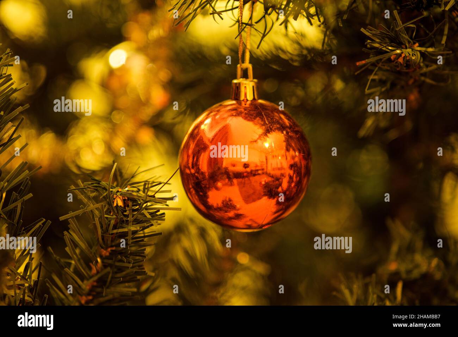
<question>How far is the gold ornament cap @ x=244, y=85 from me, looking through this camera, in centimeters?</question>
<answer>I'd say 29.8 centimeters.</answer>
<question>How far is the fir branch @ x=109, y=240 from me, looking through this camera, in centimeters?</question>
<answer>I'd say 28.4 centimeters.</answer>
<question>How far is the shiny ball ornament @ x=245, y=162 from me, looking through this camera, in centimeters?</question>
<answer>I'd say 27.2 centimeters.</answer>
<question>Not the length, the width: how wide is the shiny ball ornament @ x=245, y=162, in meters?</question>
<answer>Roughly 0.059 meters.</answer>
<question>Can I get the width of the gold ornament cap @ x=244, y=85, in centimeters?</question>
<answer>Around 1.2 centimeters across.</answer>
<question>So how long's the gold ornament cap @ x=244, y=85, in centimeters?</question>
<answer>It measures roughly 1.8 centimeters.</answer>
